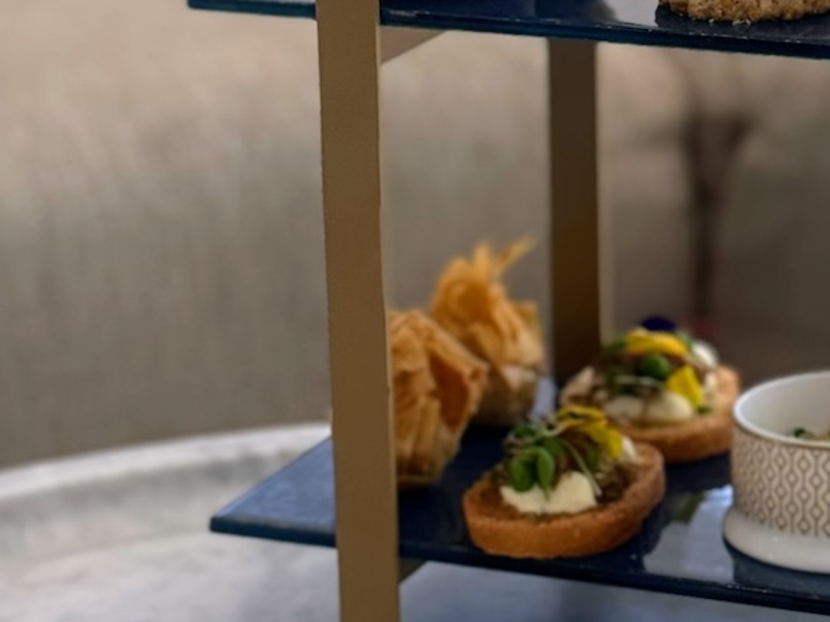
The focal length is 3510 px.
The savory tart near (563, 488) appears at a camera distance of 91 centimetres.
Pixel (426, 528) appears at a camera distance of 93 centimetres.
Measured in 3D, the distance from pixel (88, 577) to pixel (426, 528) is 12 centimetres.
